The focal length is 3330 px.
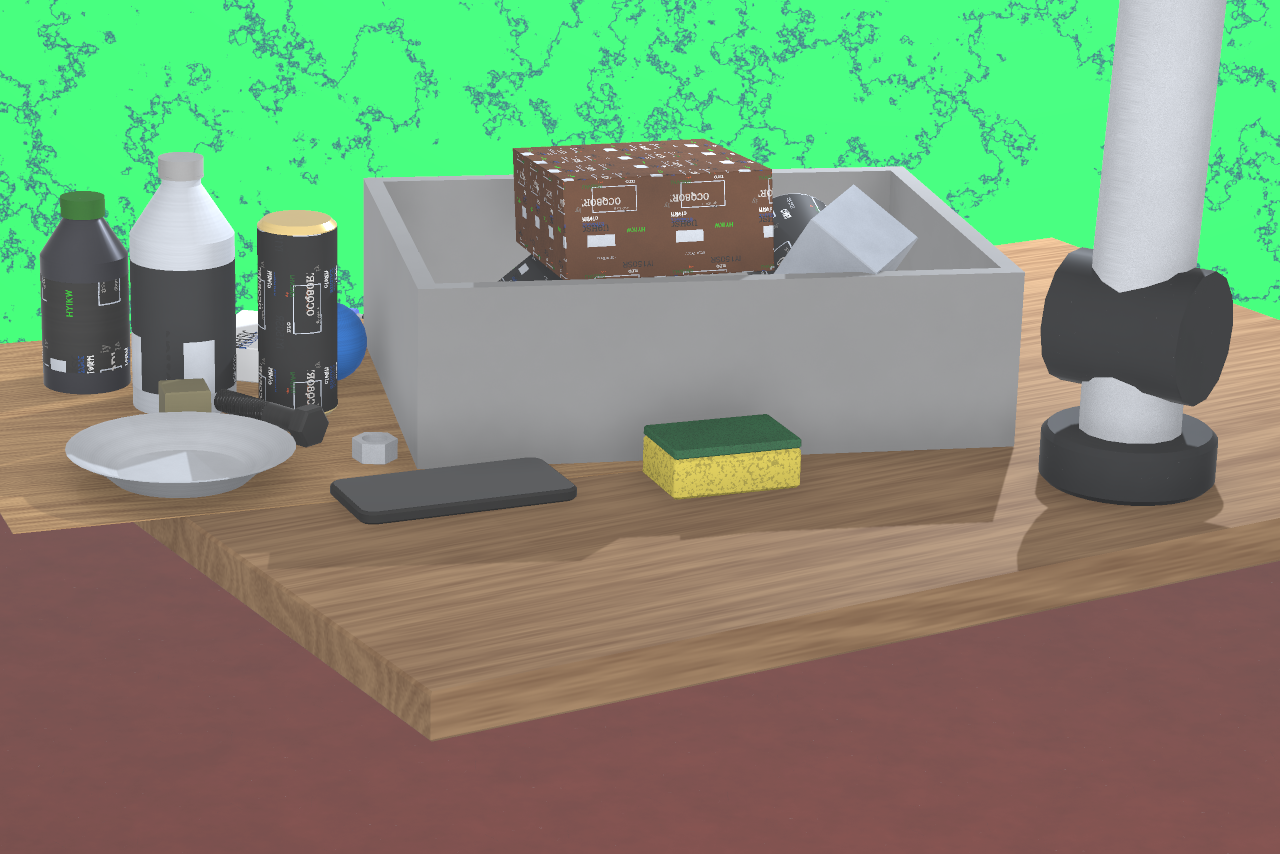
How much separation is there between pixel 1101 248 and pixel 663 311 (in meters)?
0.28

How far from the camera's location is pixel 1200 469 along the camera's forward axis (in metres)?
2.11

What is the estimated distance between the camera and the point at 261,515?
6.720ft

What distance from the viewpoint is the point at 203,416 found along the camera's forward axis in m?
2.17

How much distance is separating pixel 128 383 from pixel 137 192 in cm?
235.9

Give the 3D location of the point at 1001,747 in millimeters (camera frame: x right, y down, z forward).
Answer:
(390, 345, 3585)

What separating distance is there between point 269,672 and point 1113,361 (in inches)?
71.55

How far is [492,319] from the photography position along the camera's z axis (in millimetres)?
2118

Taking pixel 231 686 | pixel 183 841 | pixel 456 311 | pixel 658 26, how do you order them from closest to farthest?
pixel 456 311 → pixel 183 841 → pixel 231 686 → pixel 658 26

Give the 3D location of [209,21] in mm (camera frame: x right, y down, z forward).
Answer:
(-587, -553, 4532)

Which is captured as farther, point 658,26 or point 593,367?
point 658,26

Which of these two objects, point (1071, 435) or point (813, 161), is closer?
point (1071, 435)

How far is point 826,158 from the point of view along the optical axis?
4.54m

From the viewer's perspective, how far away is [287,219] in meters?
2.21

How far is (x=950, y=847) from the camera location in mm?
3340

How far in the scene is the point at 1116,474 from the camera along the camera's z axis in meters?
2.10

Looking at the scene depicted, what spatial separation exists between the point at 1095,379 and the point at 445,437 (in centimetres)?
41.7
